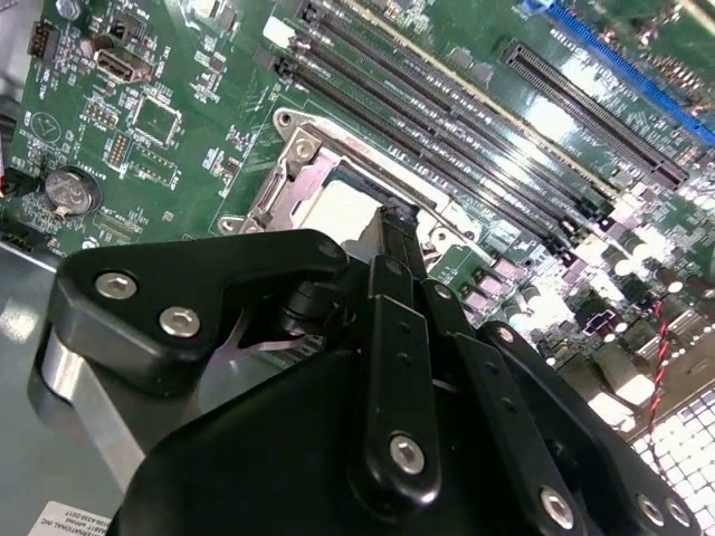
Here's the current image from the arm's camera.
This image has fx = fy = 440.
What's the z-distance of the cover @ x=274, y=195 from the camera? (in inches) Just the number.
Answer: 7.4
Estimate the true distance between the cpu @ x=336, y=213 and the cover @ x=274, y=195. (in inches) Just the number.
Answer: 1.1
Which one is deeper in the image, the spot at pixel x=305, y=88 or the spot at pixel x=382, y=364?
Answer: spot at pixel x=305, y=88
